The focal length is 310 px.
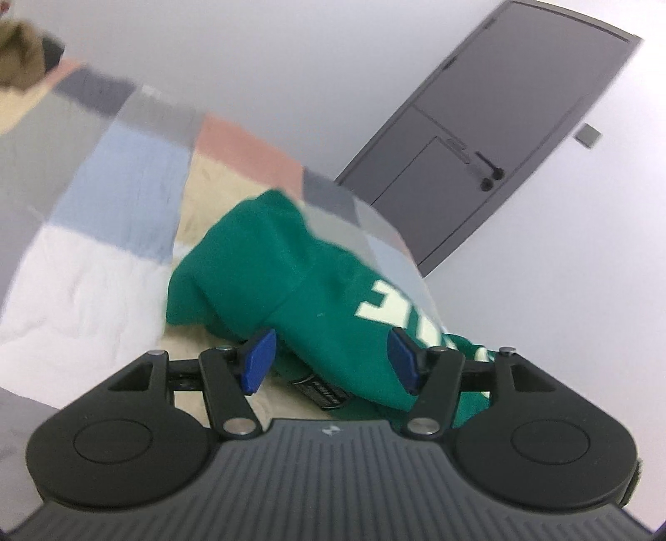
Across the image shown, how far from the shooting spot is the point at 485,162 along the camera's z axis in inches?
48.00

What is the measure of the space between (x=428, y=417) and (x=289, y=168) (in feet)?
2.067

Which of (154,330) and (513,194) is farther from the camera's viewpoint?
(513,194)

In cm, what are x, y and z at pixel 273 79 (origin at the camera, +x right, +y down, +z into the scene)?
(-31.4, -97.7, 140.2)

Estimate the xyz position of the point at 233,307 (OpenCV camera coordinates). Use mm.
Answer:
(-86, 36, 258)

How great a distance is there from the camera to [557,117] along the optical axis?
964 millimetres

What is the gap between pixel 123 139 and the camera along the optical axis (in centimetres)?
36.4

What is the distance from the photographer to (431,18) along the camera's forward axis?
130.8 cm

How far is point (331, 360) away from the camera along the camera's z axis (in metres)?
0.265

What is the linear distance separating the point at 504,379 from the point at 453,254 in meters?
1.255

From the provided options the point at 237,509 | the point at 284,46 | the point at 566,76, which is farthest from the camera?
the point at 284,46

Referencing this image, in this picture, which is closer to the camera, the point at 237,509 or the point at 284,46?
the point at 237,509

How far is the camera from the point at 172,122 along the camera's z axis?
461 mm

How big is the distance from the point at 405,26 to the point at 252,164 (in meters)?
1.499

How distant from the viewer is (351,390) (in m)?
0.270

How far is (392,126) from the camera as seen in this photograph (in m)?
1.770

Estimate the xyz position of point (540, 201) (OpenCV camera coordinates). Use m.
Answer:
(0.803, -0.249, 0.987)

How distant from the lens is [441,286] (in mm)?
1250

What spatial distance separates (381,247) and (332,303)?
1.480 ft

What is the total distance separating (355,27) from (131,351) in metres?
1.730

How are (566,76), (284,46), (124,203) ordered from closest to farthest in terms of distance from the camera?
(124,203) → (566,76) → (284,46)

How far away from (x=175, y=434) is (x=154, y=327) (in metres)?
0.238

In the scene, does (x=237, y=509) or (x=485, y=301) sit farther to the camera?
(x=485, y=301)
